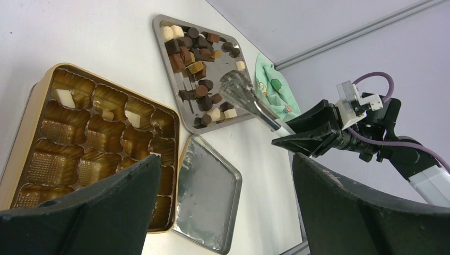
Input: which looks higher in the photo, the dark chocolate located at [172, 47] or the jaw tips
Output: The dark chocolate located at [172, 47].
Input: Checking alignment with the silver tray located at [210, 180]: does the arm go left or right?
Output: left
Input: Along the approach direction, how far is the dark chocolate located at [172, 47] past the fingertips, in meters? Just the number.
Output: 0.334
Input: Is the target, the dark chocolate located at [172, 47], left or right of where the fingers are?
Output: left
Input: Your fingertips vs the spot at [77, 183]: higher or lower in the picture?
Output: Higher.
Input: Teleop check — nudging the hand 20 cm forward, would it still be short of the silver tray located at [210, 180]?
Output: Nope.
